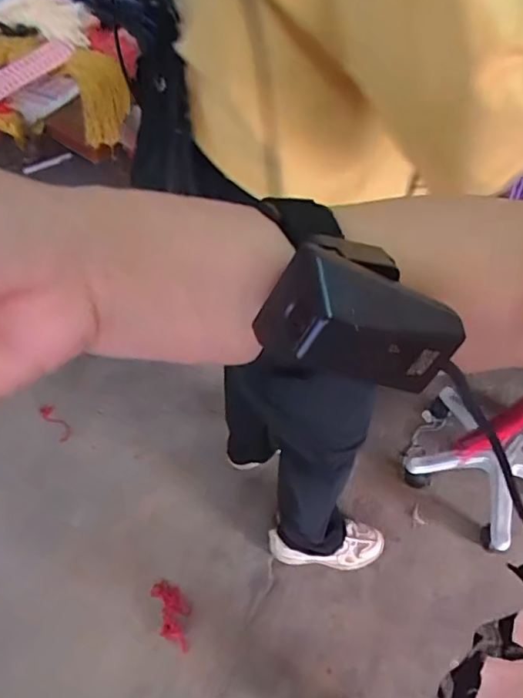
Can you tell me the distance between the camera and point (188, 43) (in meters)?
0.427

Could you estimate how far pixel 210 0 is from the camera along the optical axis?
1.228 ft

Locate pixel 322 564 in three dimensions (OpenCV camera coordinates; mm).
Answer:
(131, 462, 1151)

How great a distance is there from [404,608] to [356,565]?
0.131 m

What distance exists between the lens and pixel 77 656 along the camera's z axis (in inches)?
38.39

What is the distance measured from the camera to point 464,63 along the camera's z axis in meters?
0.317

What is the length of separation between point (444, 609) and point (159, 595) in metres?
0.591

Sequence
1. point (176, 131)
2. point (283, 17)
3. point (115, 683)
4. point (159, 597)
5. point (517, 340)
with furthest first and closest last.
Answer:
point (159, 597) > point (115, 683) > point (176, 131) > point (283, 17) > point (517, 340)

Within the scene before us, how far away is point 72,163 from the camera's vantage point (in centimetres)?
179.6

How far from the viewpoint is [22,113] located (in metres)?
1.076

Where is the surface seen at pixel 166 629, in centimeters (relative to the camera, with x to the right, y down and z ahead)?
(-18.5, 54.7, 104.5)

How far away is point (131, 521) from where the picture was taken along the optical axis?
111.6 cm

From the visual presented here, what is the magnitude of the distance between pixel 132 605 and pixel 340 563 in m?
0.430

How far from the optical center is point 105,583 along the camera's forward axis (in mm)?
1062

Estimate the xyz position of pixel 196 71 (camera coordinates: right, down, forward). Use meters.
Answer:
(-0.053, -0.228, 0.444)

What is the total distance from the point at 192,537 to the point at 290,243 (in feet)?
3.454

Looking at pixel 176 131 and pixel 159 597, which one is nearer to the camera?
pixel 176 131

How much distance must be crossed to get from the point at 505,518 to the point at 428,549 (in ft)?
0.586

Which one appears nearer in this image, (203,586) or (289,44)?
(289,44)

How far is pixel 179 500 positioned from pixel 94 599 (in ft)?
0.807

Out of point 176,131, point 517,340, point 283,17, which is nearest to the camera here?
point 517,340

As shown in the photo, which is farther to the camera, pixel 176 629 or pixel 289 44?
pixel 176 629

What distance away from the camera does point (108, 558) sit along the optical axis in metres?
1.086
